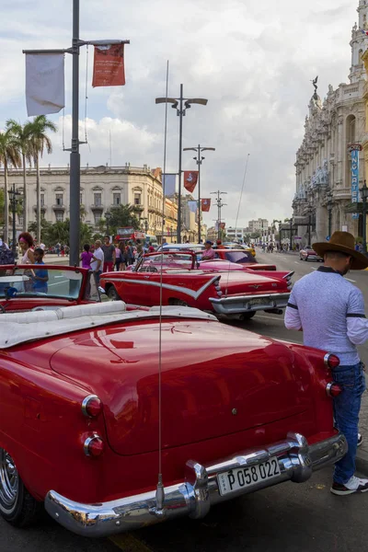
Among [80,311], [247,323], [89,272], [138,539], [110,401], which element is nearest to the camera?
[110,401]

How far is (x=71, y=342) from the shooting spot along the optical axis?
3.53m

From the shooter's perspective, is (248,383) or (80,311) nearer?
(248,383)

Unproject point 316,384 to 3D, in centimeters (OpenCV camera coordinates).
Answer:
(84, 69, 362)

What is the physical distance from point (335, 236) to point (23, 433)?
2411mm

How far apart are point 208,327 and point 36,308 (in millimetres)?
1953

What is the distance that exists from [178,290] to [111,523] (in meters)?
7.99

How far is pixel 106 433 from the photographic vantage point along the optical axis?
277 centimetres

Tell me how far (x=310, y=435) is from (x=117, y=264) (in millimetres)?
22920

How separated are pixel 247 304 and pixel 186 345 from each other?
700 cm

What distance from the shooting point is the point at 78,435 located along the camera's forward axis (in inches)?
108

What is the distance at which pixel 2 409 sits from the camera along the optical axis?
3.38m

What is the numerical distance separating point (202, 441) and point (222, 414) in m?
0.18

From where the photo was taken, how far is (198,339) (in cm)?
361

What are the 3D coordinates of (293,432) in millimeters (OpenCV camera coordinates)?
(653, 940, 3398)

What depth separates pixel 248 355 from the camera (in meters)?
3.34

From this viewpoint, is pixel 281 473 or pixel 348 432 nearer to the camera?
pixel 281 473

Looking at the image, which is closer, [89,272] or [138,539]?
[138,539]

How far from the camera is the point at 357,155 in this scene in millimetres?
54875

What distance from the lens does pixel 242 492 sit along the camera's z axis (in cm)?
299

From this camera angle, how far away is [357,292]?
377 centimetres

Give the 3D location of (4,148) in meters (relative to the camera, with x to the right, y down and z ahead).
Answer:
(-16.65, -11.80, 52.50)

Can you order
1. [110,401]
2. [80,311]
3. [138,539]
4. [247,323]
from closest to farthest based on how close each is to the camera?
[110,401] < [138,539] < [80,311] < [247,323]
